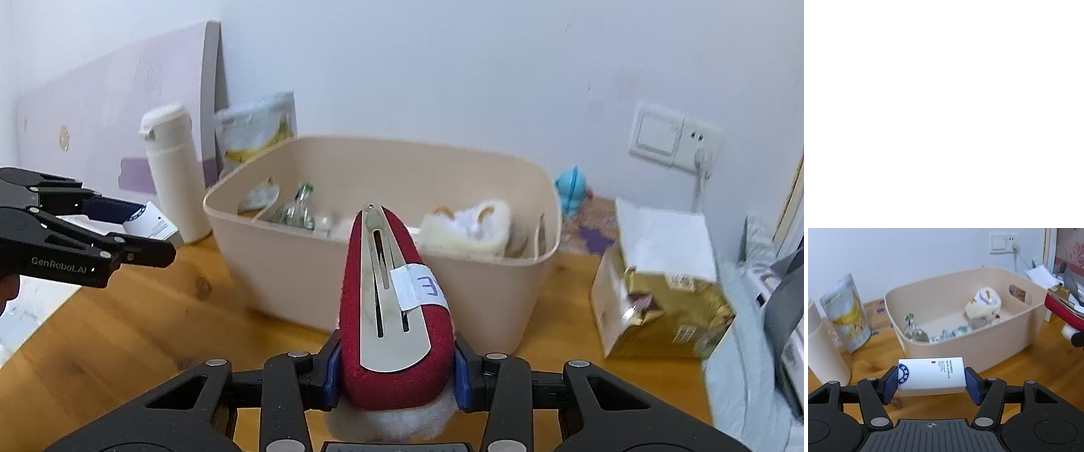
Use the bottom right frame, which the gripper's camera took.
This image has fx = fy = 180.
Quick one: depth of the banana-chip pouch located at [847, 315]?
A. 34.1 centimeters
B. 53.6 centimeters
A

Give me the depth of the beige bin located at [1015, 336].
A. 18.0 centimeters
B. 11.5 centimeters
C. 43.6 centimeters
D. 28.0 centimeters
D

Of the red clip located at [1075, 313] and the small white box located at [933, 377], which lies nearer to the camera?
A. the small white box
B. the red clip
A

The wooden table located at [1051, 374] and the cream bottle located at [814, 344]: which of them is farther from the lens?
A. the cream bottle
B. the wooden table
B

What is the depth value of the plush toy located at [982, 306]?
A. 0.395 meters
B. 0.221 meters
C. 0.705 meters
A

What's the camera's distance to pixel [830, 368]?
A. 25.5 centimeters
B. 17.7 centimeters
A

